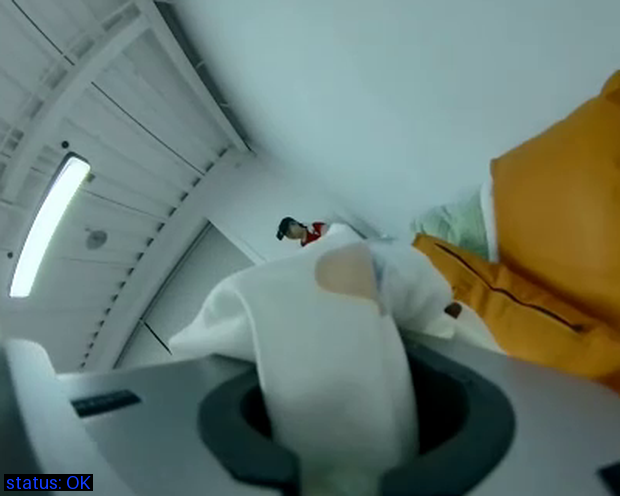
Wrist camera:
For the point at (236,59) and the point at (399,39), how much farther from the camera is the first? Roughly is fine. 64 centimetres
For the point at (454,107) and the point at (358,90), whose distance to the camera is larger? the point at (358,90)
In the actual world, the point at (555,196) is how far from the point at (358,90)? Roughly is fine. 67 centimetres
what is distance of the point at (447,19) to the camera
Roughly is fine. 26 centimetres
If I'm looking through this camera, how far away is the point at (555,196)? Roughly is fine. 21 centimetres
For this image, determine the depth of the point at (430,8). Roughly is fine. 27 centimetres
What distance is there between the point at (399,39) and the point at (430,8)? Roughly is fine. 12 centimetres
